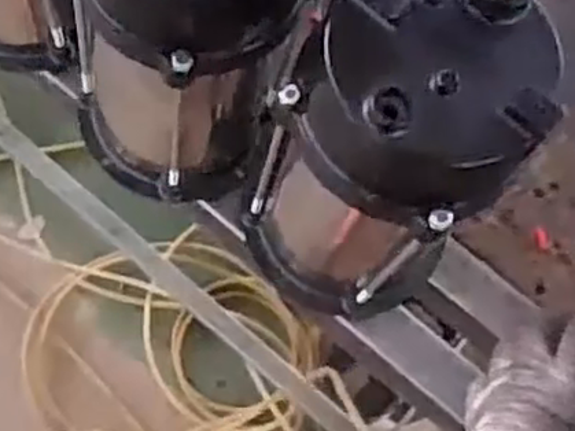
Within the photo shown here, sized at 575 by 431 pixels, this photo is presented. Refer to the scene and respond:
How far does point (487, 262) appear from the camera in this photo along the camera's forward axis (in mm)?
646

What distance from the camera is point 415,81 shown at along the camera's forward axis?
0.418 m

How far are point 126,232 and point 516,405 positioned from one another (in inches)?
34.58

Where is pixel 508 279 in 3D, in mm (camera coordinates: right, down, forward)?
(156, 45, 646)

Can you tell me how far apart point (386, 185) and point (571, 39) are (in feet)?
1.181

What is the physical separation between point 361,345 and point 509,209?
0.149m

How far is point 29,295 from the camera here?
1366 millimetres

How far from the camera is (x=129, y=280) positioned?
1.376m

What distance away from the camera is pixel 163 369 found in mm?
1330

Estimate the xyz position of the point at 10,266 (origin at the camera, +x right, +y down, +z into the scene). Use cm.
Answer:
(-43.4, 8.1, 136.9)

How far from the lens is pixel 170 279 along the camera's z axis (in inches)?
47.70

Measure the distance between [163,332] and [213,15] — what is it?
94.9 centimetres

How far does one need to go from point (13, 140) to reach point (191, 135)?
0.723m

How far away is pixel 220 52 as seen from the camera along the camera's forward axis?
1.484 ft

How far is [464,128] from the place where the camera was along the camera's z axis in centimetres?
42.7

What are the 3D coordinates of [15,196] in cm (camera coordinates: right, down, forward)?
(-43.5, -2.9, 139.6)

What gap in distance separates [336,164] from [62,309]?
989mm

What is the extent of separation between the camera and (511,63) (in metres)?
0.420
